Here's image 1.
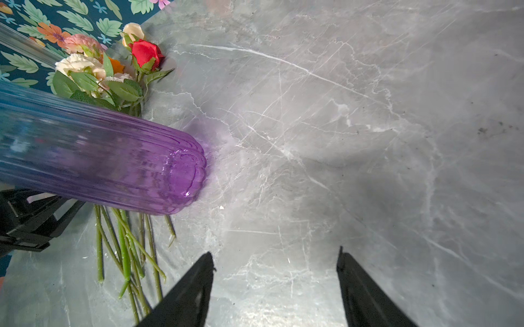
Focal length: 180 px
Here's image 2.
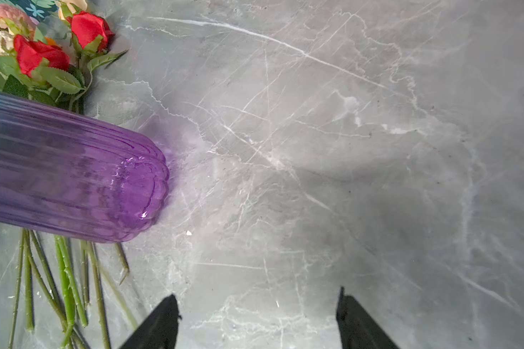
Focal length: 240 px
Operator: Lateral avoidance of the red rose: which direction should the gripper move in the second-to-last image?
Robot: Right
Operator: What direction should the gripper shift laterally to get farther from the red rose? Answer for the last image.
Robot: Right
